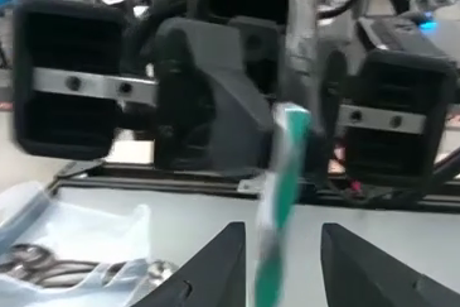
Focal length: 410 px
The gap from the gripper tips to the striped handle at pixel (279, 193) is around 1.5 centimeters.
